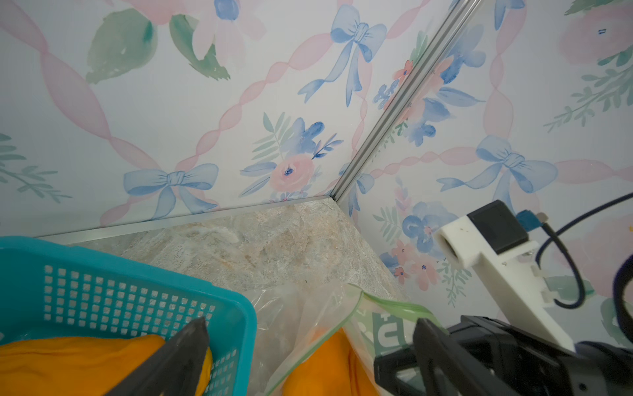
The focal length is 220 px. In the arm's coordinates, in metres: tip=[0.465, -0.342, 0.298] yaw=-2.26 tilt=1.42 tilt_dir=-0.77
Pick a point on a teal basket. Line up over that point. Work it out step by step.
Teal basket: pixel (71, 292)
Spot straight below the gripper: below the picture
Offset right in the picture ≈ -0.176 m
Offset up in the picture ≈ 0.087 m
Picture right, in the arm's axes = (cos(yaw), sin(yaw)) = (cos(-2.26), sin(-2.26)) = (-0.636, -0.772)
Picture up, in the arm's axes = (-sin(yaw), cos(yaw)) = (0.772, -0.636)
Move = offset right × picture right + offset up × picture up = -0.176 × (-0.636, -0.772) + 0.087 × (0.772, -0.636) = (0.179, 0.081) m
New position = tip + move = (0.465, -0.342) + (0.179, 0.081) = (0.644, -0.261) m
Distance to move = √(0.179² + 0.081²) = 0.196 m
Already lined up (within 0.02 m)? 0.196 ≥ 0.02, so no
